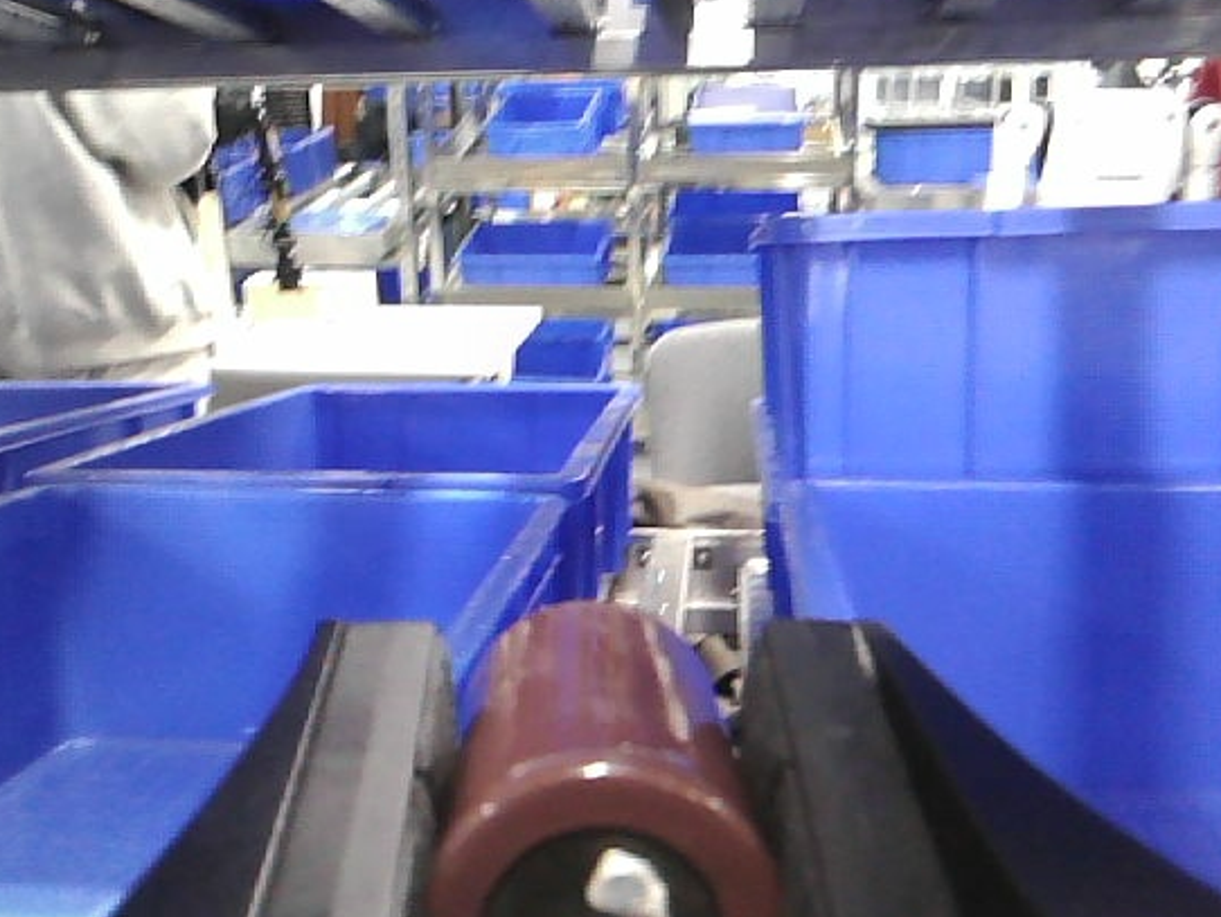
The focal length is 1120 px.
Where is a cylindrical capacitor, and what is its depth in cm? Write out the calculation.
Location: (600, 830)
Endpoints: (458, 789), (742, 789)
Size in the image = 742 - 458 = 284 px
Physical size ≈ 2.5 cm
Depth = focal length * physical size / size in the image = 1120 * 2.5 / 284 = 9.9 cm
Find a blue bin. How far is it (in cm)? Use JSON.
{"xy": [548, 440], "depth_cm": 106.6}
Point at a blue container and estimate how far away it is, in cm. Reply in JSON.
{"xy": [88, 643], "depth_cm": 65.1}
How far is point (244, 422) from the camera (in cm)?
96.4
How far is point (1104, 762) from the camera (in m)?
0.57
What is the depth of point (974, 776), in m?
0.09
